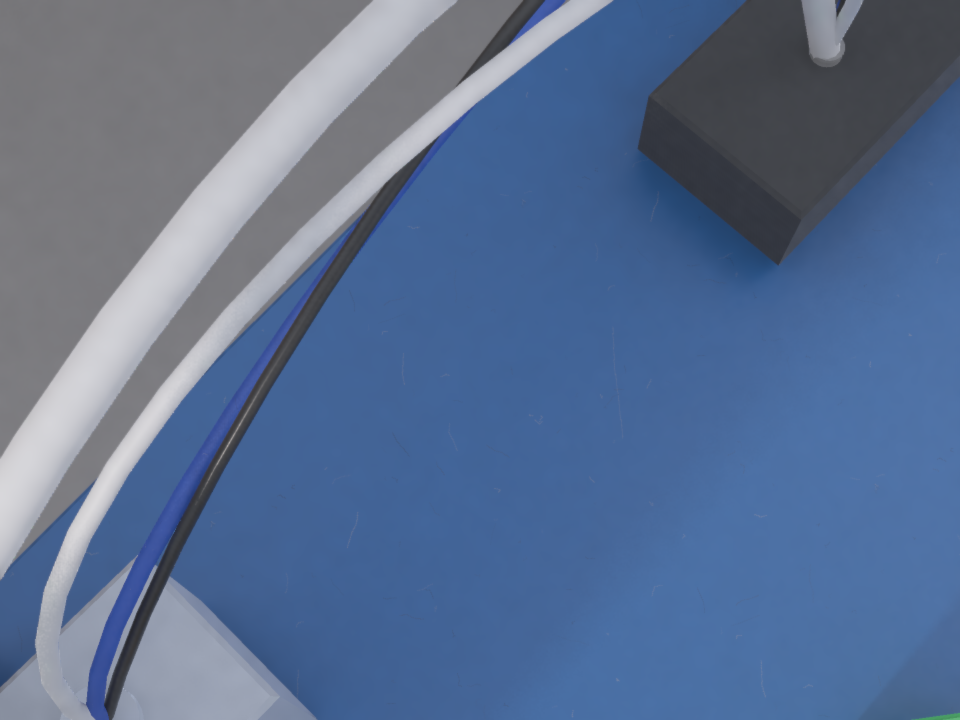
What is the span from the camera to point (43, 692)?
0.438 meters

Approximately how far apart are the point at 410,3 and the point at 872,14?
32.9 cm

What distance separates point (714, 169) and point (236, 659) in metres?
0.273

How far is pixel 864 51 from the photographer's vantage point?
1.863 ft

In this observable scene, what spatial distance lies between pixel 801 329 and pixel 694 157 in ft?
0.275

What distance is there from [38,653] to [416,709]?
0.198 metres

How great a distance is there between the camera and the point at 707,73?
22.25 inches

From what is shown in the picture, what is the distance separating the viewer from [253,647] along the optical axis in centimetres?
54.5

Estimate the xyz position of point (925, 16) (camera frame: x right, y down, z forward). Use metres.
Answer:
(0.180, -0.139, 0.573)

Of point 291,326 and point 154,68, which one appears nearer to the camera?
point 291,326

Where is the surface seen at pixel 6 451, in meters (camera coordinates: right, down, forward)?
(-0.090, 0.017, 0.270)

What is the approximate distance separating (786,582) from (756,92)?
0.194 meters

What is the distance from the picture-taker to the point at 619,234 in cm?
59.9

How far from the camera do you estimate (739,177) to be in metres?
0.559

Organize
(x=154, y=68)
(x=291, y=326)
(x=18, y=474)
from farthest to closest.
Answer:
(x=154, y=68) → (x=291, y=326) → (x=18, y=474)

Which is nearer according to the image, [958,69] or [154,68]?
[958,69]

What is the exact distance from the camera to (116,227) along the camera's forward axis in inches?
59.03

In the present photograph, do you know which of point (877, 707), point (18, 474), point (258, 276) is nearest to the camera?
point (18, 474)

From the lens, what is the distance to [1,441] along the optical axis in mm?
1426

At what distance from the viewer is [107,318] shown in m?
0.271

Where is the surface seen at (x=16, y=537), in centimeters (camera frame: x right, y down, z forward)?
(-8.8, 3.4, 27.0)

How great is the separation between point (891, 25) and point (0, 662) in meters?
0.433

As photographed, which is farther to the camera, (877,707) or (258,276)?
(877,707)
